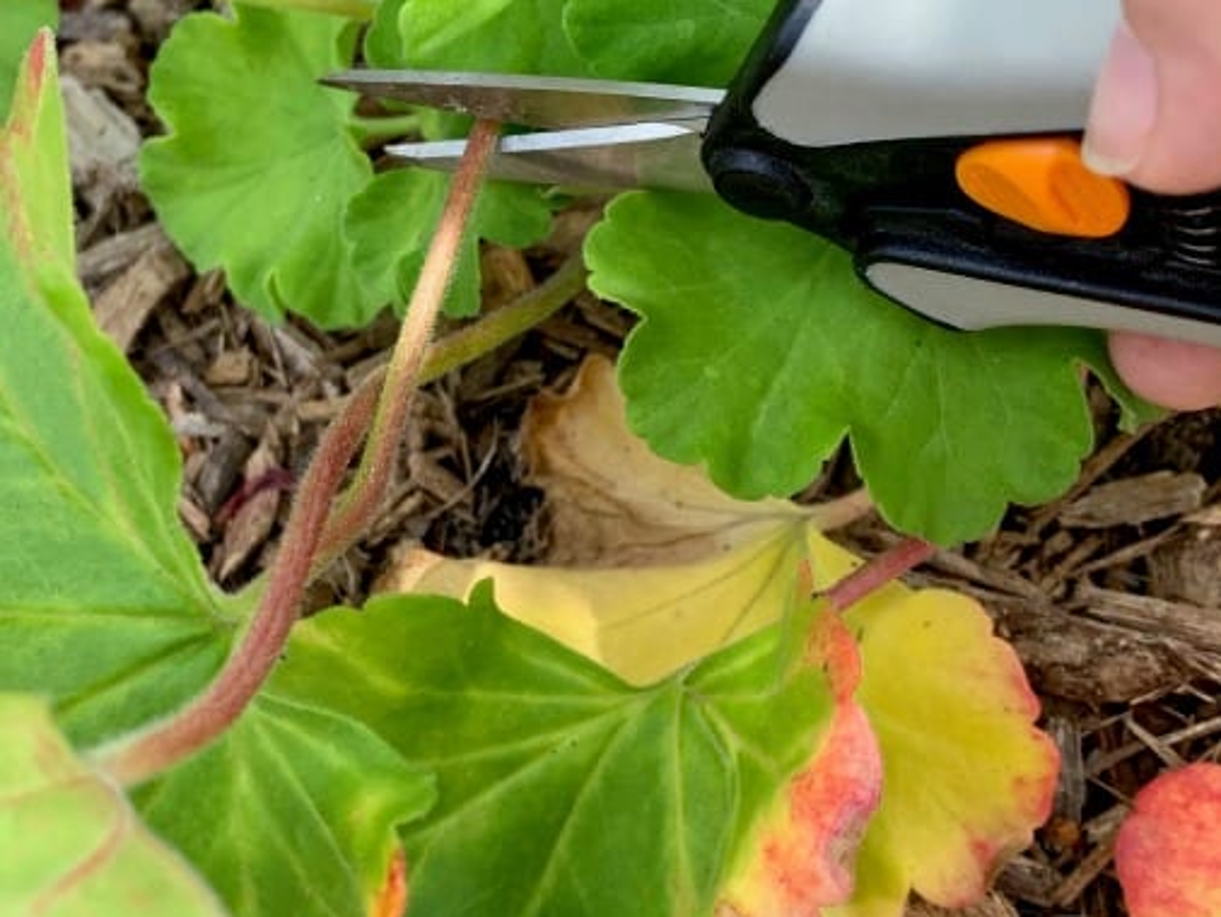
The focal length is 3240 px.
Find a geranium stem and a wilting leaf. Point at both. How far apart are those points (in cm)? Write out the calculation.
Geranium stem: at (324, 503), depth ≈ 31.8 cm
Wilting leaf: at (640, 901), depth ≈ 33.5 cm
Difference across the image ≈ 5.2 cm
Depth difference = 33.5 - 31.8 = 1.7 cm
Total distance = sqrt(difference across the image^2 + depth difference^2) = sqrt(5.2^2 + 1.7^2) = 5.5 cm
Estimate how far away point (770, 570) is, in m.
0.375
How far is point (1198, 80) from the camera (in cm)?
27.6
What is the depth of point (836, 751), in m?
0.303
